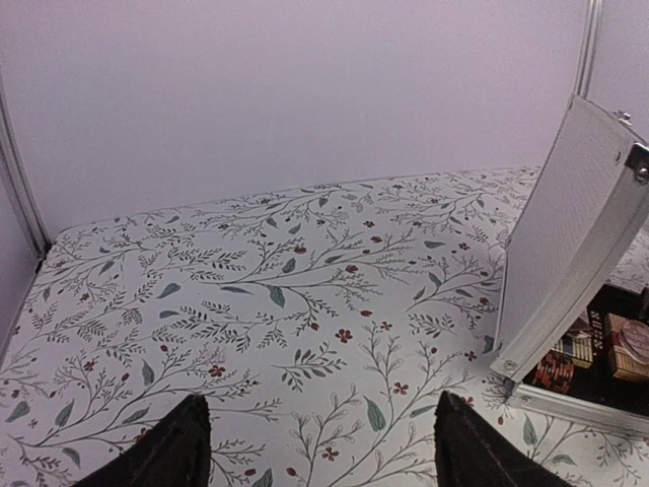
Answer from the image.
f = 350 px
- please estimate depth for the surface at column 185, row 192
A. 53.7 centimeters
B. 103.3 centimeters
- A
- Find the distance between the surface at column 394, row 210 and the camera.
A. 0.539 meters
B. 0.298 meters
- A
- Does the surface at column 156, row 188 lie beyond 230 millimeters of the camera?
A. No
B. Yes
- B
